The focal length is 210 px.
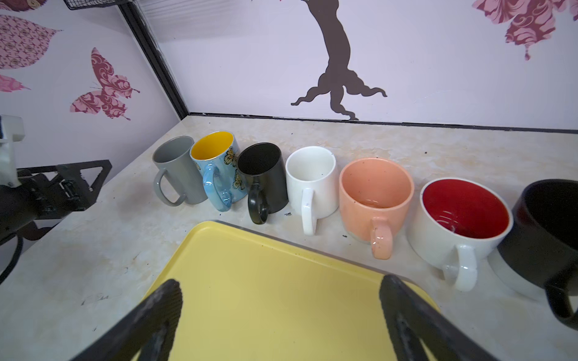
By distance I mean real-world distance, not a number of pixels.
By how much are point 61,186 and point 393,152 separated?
568 millimetres

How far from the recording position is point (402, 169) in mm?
283

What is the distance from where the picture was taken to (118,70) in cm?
58.5

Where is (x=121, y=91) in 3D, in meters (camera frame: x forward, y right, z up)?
(0.603, -0.519, 0.258)

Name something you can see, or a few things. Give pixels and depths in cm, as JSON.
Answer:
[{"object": "yellow tray", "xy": [265, 282], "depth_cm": 30.5}]

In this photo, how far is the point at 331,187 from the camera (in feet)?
1.054

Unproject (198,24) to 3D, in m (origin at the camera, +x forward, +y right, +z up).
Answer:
(0.557, -0.260, 0.418)

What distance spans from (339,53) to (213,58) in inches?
15.07

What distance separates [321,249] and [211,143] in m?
0.275

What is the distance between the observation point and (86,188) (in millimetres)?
298

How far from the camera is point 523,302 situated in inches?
9.87

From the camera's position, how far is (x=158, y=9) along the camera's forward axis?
22.42 inches

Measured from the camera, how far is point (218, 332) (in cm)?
27.4

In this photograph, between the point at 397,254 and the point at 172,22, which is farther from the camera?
the point at 172,22

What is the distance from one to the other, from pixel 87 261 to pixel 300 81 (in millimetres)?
610

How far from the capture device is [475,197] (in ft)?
0.888

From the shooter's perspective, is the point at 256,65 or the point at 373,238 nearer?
the point at 373,238

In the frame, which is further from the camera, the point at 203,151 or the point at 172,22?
the point at 172,22
